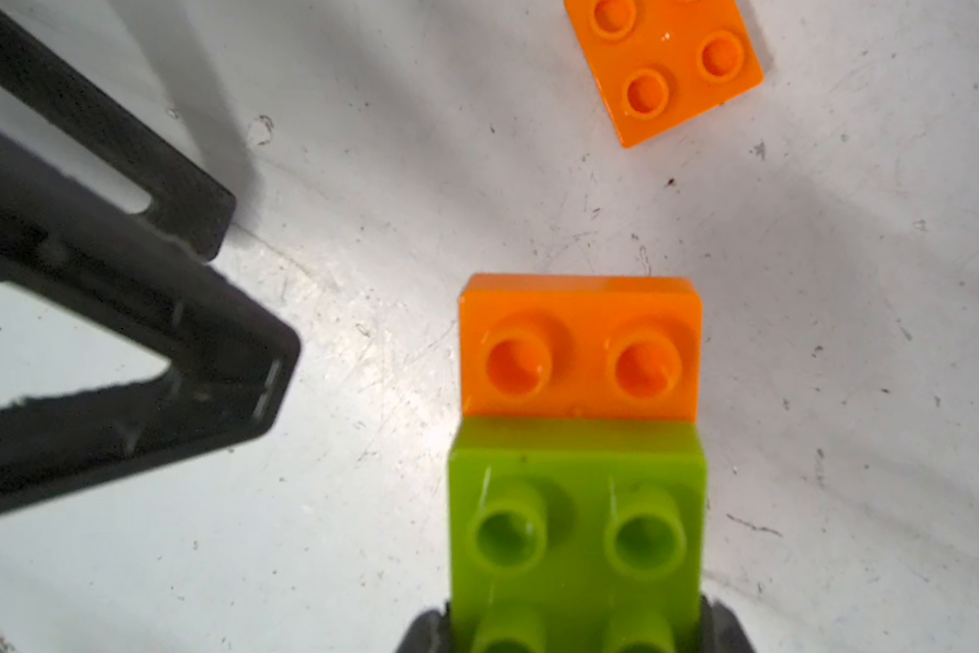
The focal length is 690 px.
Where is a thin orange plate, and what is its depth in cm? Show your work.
Location: (579, 344)
Endpoints: (460, 345), (700, 351)
Span in the image = sqrt((700 - 460)^2 + (351 - 345)^2) = 240 px
True span ≈ 3.1 cm
Depth = focal length * true span / span in the image = 690 * 3.1 / 240 = 8.9 cm
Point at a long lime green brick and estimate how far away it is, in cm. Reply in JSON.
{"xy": [579, 528], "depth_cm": 8.2}
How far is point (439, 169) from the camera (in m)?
0.154
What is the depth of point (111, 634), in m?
0.170
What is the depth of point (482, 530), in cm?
8.3
